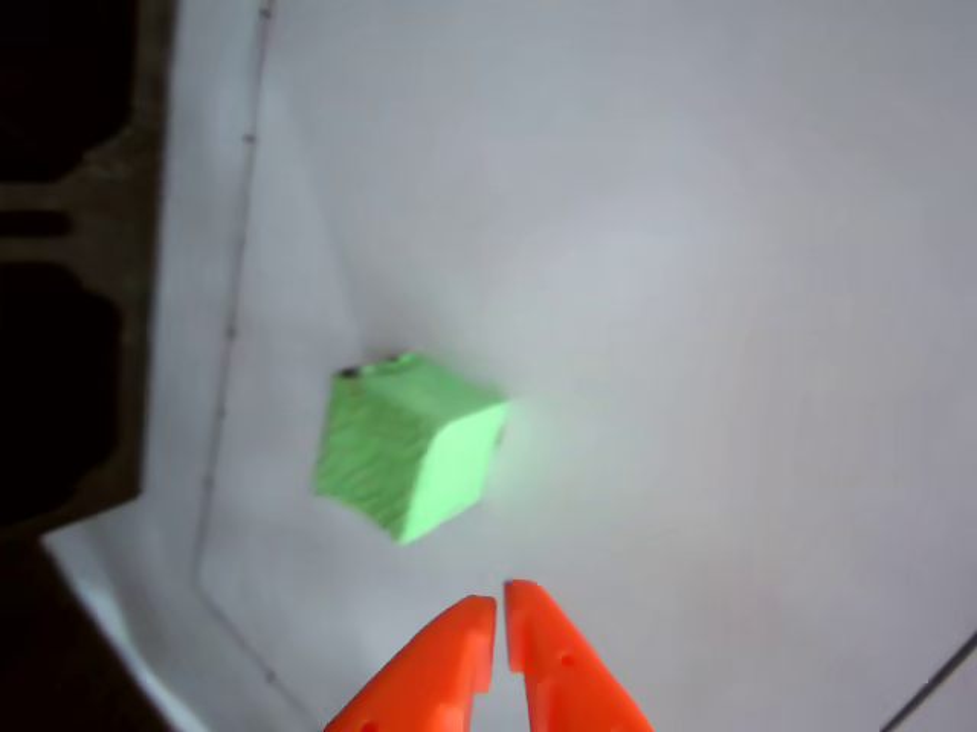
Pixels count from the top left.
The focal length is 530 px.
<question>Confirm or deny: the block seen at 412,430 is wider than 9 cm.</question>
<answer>No.</answer>
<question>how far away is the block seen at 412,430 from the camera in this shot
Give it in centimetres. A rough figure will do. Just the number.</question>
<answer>11</answer>
